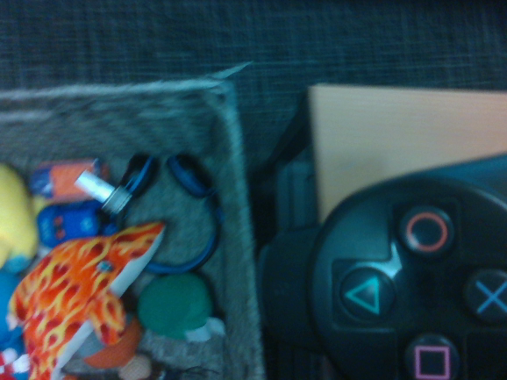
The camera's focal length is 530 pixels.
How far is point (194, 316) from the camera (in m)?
0.649
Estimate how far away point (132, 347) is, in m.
0.637
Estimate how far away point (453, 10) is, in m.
0.902
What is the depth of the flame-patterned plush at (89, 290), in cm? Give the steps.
True size ≈ 12.4 cm
Opposite edges: (61, 244), (119, 338)
Size in the image = √((119 - 61)² + (338 - 244)²) = 110 px
Depth = focal length · true size / size in the image = 530 · 12.4 / 110 = 59.7 cm
